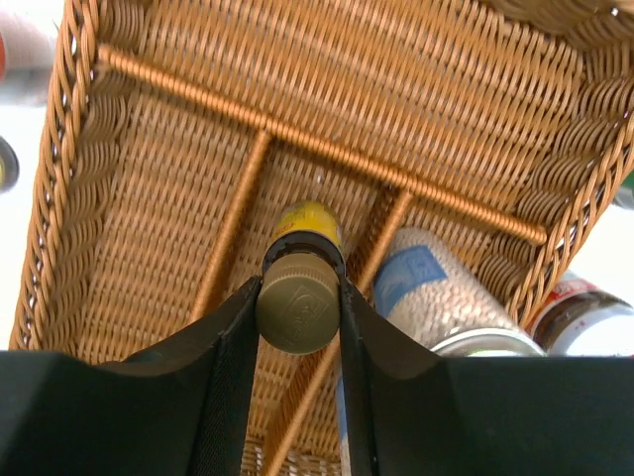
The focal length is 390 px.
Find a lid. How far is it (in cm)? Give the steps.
Location: (298, 299)
Edge pixels: (297, 253), (297, 353)
Apparent size = 353 - 253 = 100 px
Real size: about 3.4 cm
Distance = focal length * real size / apparent size = 390 * 3.4 / 100 = 13.3 cm
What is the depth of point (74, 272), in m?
0.259
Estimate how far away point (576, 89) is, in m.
0.239
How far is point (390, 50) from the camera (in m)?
0.235
